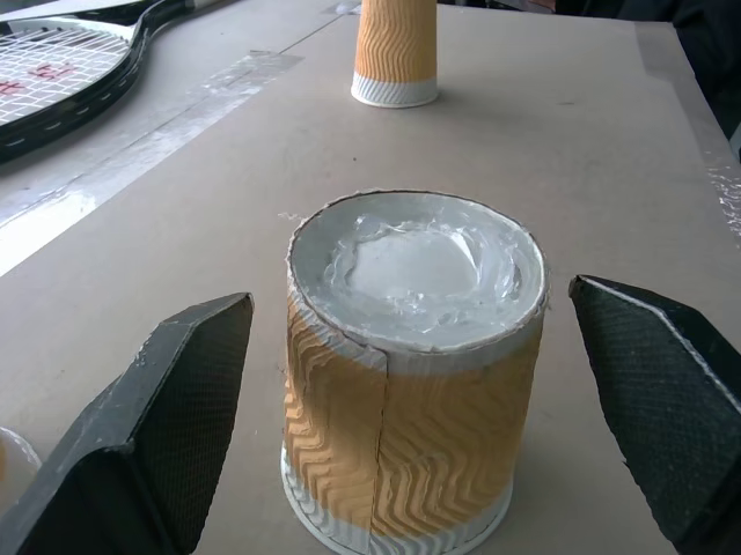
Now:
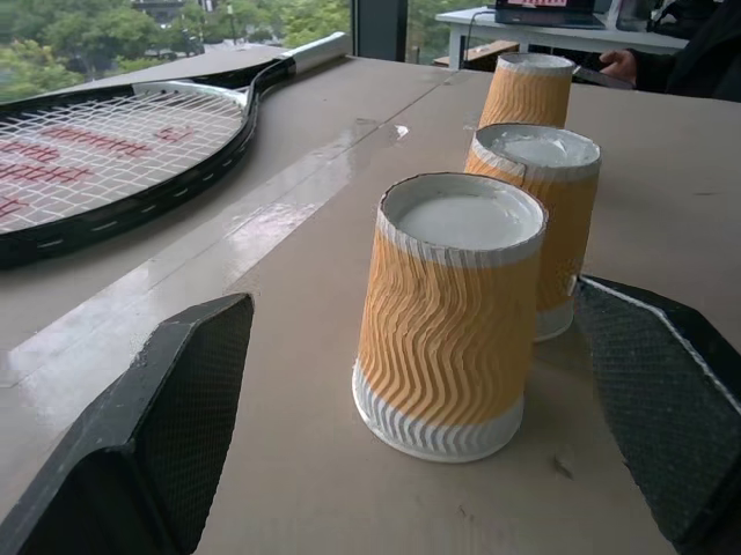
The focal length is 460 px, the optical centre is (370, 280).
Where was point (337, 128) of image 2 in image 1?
[229, 61]
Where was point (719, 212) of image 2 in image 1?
[580, 120]
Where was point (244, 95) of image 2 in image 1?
[132, 30]
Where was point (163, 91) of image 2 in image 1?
[44, 29]
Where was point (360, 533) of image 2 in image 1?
hidden
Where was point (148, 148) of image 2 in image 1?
[21, 86]
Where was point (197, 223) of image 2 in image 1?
[70, 155]
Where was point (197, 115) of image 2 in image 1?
[79, 51]
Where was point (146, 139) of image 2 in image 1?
[20, 77]
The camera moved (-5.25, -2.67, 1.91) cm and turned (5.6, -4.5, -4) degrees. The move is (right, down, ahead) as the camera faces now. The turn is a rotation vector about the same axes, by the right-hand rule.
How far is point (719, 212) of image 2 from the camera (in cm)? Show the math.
Match in image 1: (580, 120)
Lens distortion: small
With the camera's turn undone = (580, 120) rotated by (-5.6, 4.5, 4) degrees = (628, 180)
Shift in x = 628 - 719 = -91 px
Pixels from centre = 628 - 370 = 258 px
Depth = (focal length * move right - pixels from centre * move ahead) / shift = (460 * (-5.25) - 258 * 1.91) / (-91) = (-2415 - 492.78) / (-91) = -2907.78 / (-91) = 32.0 cm
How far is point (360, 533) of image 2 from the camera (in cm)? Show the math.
Match in image 1: hidden, so can't triangulate
Depth by eye: about 14.0 cm
